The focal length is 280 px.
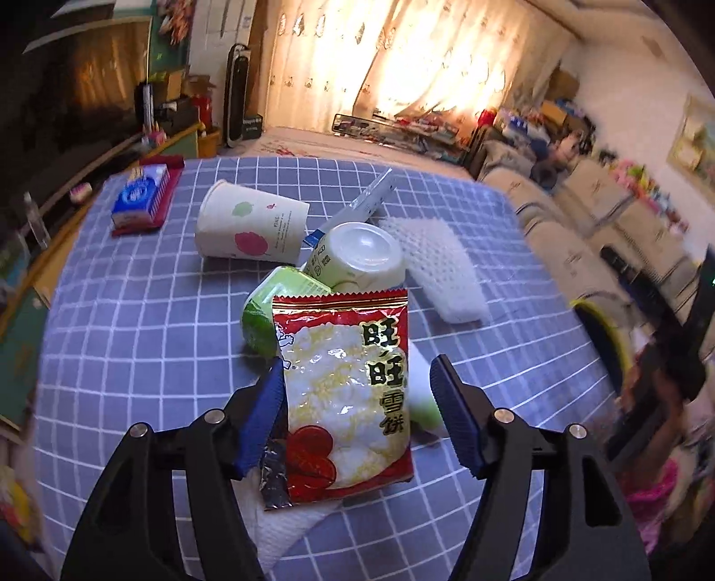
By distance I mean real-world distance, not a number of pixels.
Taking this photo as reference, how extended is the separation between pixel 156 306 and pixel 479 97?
9.898ft

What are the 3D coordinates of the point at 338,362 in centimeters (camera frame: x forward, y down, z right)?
(11.3, 2.8, -0.7)

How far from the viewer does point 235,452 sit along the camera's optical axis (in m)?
0.062

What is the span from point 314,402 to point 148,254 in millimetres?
213

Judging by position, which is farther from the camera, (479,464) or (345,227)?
(345,227)

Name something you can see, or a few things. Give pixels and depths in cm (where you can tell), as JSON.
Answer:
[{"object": "paper cup", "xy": [250, 228], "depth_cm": 18.6}, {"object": "bin", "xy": [603, 335]}, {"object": "checked worktop", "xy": [134, 335], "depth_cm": 15.1}, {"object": "red snack packet", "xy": [346, 393], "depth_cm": 10.8}]

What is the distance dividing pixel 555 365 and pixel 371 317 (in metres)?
0.234

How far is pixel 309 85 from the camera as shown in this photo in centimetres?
198.3

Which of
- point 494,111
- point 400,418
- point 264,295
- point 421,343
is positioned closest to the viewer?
point 400,418

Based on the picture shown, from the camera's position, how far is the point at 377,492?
0.130 meters

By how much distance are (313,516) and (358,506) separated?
3.2 centimetres

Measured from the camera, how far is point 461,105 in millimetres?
2095

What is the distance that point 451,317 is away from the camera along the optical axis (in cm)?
22.2

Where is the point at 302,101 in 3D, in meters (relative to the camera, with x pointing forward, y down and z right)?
(2.093, -1.826, -0.499)

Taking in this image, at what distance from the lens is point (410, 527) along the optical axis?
11.8cm

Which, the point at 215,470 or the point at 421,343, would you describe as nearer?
the point at 215,470

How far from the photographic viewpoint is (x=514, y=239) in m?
0.365

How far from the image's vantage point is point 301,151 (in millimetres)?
1722
